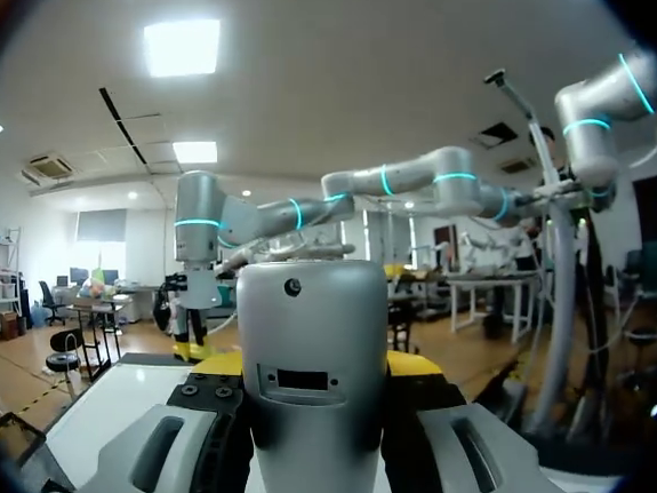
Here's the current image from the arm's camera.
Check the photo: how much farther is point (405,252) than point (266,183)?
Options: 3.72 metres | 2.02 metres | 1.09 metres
1.09 metres
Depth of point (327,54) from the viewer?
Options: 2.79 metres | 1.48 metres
1.48 metres
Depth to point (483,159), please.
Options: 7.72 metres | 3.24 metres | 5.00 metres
3.24 metres
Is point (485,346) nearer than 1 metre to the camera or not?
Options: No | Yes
No
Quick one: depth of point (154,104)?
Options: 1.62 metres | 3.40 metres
1.62 metres
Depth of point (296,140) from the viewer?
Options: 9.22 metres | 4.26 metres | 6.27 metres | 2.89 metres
2.89 metres
